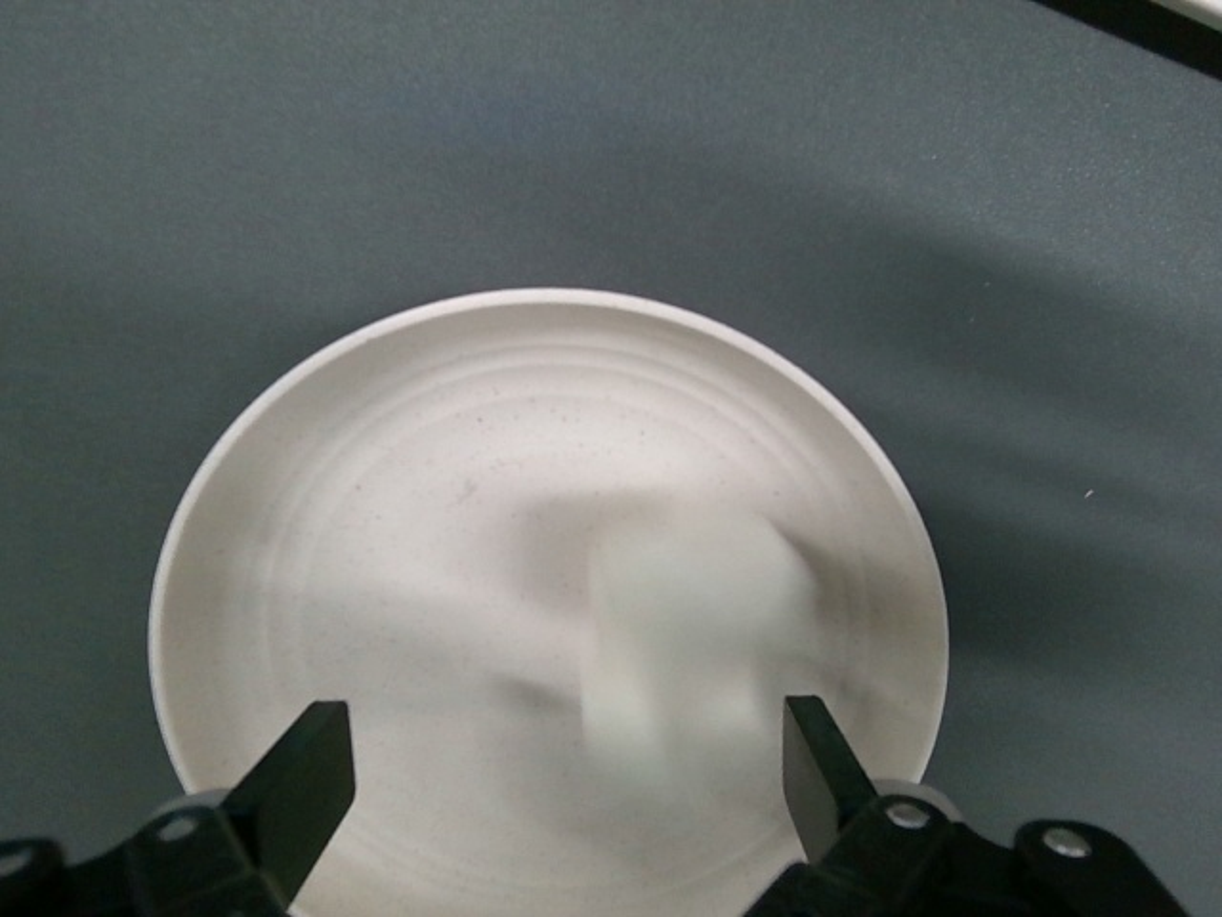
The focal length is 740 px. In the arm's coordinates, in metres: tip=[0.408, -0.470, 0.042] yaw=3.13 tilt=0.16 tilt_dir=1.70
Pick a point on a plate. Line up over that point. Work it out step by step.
Plate: pixel (384, 535)
Where the gripper would land: (576, 650)
Gap right in the picture ≈ -0.049 m
Gap up in the picture ≈ 0.036 m
Picture right, in the arm's axes = (cos(yaw), sin(yaw)) = (cos(3.13), sin(3.13)) = (-1.000, 0.012)
Picture up, in the arm's axes = (-sin(yaw), cos(yaw)) = (-0.012, -1.000)
Move = gap right × picture right + gap up × picture up = -0.049 × (-1.000, 0.012) + 0.036 × (-0.012, -1.000) = (0.049, -0.037) m
New position = tip + move = (0.408, -0.470) + (0.049, -0.037) = (0.457, -0.507) m
Distance to move = √(0.049² + (-0.037)²) = 0.061 m
Lined up to begin with (within 0.02 m)? 0.061 ≥ 0.02, so no
